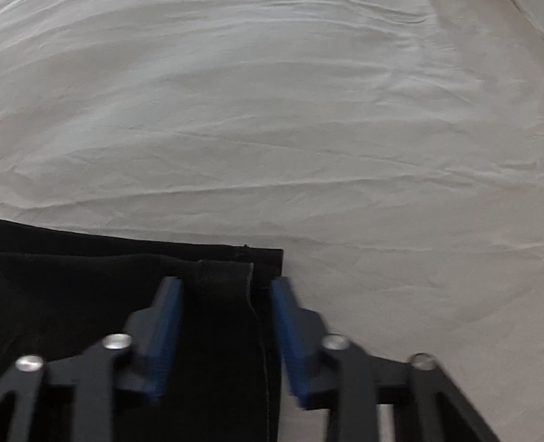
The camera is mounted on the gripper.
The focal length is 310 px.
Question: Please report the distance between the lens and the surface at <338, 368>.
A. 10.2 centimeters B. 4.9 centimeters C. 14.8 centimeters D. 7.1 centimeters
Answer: D

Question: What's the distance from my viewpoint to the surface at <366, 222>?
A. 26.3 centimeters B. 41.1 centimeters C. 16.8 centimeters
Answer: C

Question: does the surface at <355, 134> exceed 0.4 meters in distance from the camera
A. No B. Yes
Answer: A

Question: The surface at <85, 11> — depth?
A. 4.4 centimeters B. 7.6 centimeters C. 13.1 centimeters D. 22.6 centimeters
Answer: D

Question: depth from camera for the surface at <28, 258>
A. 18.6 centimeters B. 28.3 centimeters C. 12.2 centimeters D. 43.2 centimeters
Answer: C

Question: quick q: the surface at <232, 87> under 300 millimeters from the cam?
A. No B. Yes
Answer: B

